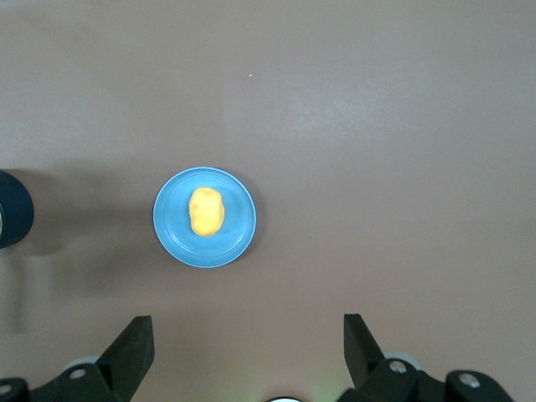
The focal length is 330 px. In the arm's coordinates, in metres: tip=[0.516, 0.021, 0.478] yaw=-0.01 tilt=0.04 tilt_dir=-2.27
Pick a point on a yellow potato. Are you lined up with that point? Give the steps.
Yellow potato: at (207, 211)
Going straight down, the gripper lands at: (268, 197)
Offset right in the image ≈ -0.109 m
Offset up in the image ≈ -0.017 m
Image right, in the arm's axes = (cos(yaw), sin(yaw)) = (cos(-0.01), sin(-0.01)) = (1.000, -0.010)
Image up, in the arm's axes = (-sin(yaw), cos(yaw)) = (0.010, 1.000)
Move = offset right × image right + offset up × image up = -0.109 × (1.000, -0.010) + (-0.017) × (0.010, 1.000) = (-0.109, -0.016) m
Target = tip + move = (0.516, 0.021) + (-0.109, -0.016) = (0.407, 0.005) m
Length of the move = √((-0.109)² + (-0.016)²) = 0.110 m
Lined up (within 0.02 m)? 0.110 ≥ 0.02, so no
